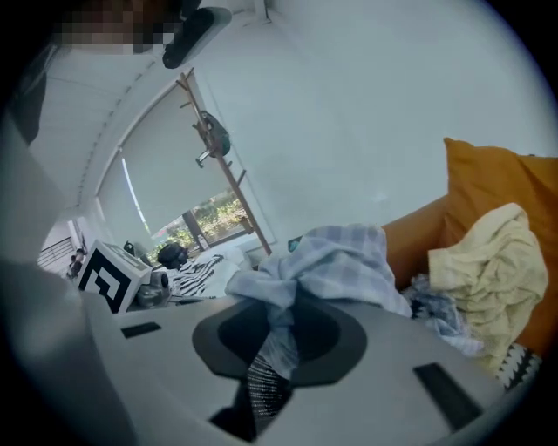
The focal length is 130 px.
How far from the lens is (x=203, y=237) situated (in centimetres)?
148.3

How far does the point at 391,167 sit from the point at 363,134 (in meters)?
0.328

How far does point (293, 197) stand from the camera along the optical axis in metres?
1.021

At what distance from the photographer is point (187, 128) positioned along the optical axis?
3.228 feet

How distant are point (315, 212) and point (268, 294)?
99.9 centimetres

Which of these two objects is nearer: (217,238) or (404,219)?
(404,219)

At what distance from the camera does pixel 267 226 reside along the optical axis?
1.115 meters

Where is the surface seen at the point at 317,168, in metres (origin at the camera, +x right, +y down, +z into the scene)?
(0.264, -0.418, 0.935)

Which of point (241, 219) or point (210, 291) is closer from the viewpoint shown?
point (210, 291)

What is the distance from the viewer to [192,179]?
3.767 ft

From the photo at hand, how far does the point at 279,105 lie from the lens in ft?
2.687

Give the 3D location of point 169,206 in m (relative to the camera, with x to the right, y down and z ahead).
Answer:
(-1.340, -0.194, 1.255)

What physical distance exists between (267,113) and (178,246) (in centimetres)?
174.4

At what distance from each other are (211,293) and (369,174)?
4.575 feet

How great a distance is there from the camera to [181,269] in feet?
3.445

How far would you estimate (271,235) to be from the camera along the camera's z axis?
113.7 cm

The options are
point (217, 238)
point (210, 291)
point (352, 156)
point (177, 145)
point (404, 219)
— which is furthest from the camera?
point (217, 238)
